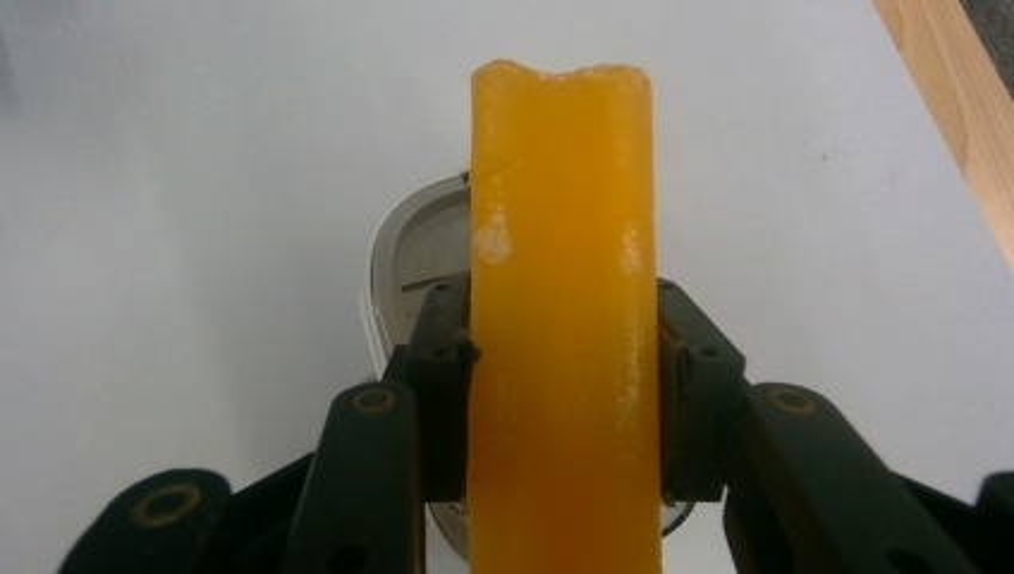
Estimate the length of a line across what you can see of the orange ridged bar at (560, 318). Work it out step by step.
Real span ≈ 3.0 cm
Edge pixels: (472, 318), (656, 318)
Span in pixels = 656 - 472 = 184 px
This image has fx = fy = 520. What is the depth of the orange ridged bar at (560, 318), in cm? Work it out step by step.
Depth = focal length × real span / span in pixels = 520 × 3.0 / 184 = 8.5 cm
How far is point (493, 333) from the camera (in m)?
0.085
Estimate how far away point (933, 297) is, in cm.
21.6
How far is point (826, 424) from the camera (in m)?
0.065
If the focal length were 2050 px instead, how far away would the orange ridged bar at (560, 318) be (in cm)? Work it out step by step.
Depth = focal length × real span / span in pixels = 2050 × 3.0 / 184 = 33.4 cm
